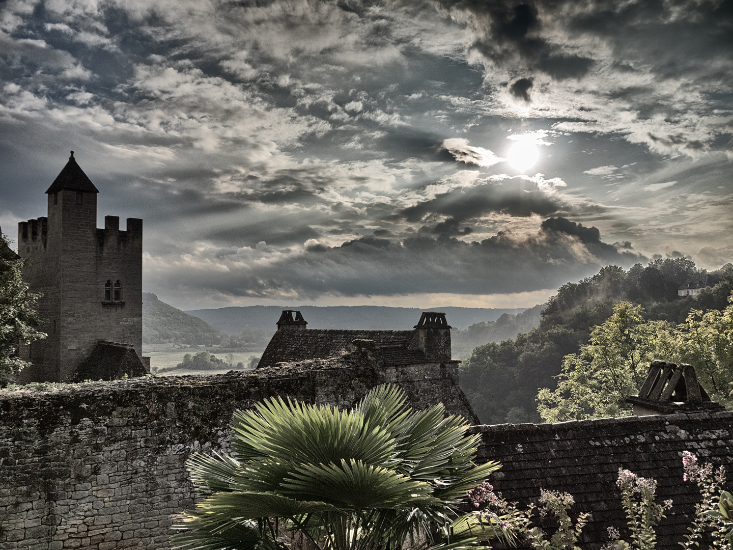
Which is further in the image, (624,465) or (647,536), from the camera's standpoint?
(624,465)

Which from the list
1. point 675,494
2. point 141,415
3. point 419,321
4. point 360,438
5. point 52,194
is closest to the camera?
point 360,438

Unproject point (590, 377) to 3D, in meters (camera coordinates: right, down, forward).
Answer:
(21.32, 9.72, 41.75)

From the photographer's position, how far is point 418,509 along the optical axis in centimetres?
351

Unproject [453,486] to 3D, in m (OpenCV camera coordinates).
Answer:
(0.74, 1.80, 3.73)

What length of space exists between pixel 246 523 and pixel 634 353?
28.6m

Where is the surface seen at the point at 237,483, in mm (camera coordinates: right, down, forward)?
(-1009, 1630, 3426)

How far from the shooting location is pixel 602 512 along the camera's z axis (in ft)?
17.5

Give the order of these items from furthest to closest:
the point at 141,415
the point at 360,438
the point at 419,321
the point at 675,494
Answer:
the point at 419,321 → the point at 141,415 → the point at 675,494 → the point at 360,438

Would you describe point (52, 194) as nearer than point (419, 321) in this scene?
No

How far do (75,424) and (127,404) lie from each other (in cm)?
86

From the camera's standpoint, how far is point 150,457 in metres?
8.26

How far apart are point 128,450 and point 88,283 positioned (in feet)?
71.3

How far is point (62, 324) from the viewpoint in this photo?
81.4 feet

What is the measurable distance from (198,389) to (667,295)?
7861cm

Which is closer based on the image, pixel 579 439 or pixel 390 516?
pixel 390 516

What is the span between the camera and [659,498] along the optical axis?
5449 mm

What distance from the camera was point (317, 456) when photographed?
3359 millimetres

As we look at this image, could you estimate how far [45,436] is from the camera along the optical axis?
7660mm

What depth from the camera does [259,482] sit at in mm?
3330

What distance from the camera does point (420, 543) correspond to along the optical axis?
5195 millimetres

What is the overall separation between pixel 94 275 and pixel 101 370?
19.6 ft

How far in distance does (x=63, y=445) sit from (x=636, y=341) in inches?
1219
